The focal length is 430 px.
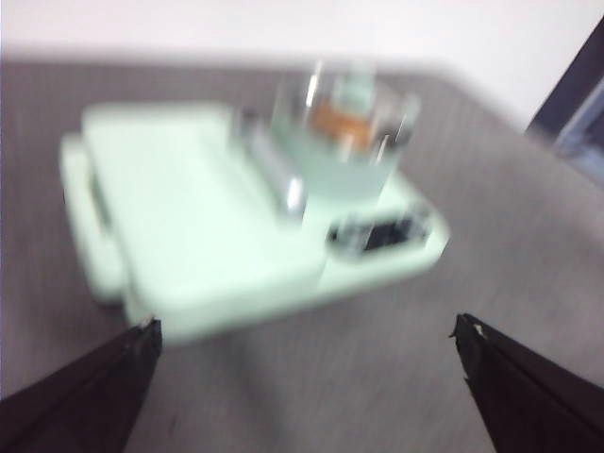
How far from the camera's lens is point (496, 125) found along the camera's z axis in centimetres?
91.3

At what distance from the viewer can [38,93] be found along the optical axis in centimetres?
55.6

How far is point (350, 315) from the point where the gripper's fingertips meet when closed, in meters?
0.34

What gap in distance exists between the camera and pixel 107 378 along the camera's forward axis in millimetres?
95

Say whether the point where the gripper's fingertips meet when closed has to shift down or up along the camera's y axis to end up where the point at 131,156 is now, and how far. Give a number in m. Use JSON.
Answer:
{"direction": "up", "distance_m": 0.095}

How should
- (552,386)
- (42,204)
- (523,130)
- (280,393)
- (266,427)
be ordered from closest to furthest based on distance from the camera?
1. (552,386)
2. (266,427)
3. (280,393)
4. (42,204)
5. (523,130)

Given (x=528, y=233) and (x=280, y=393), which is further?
(x=528, y=233)

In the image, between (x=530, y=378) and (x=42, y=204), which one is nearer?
(x=530, y=378)

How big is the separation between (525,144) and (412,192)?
38.6 centimetres

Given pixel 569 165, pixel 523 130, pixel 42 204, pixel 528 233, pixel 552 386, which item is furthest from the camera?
pixel 523 130

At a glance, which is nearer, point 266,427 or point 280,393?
point 266,427

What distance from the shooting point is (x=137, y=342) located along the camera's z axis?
0.11 metres

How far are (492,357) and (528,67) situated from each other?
4.941 ft

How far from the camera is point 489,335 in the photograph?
10.5cm

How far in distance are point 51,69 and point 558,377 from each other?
71.0 cm

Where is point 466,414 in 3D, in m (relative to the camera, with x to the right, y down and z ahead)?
(0.148, 0.177, 0.404)

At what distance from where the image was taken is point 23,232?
16.19 inches

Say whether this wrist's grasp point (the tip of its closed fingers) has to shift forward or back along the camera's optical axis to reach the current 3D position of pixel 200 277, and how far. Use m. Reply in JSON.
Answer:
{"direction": "forward", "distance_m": 0.203}

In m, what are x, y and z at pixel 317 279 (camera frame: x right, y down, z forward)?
(0.008, 0.047, 0.382)

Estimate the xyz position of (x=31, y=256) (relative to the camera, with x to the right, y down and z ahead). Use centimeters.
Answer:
(-25.6, 2.7, 39.8)

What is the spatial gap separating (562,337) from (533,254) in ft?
0.47

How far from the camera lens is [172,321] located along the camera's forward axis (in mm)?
313

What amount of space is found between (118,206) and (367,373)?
26.8 centimetres

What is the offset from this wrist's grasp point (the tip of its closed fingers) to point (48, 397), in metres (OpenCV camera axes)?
(-0.050, 0.003, -0.042)

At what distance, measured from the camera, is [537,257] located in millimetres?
619

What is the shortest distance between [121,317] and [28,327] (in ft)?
0.23

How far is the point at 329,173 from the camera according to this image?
43.7 centimetres
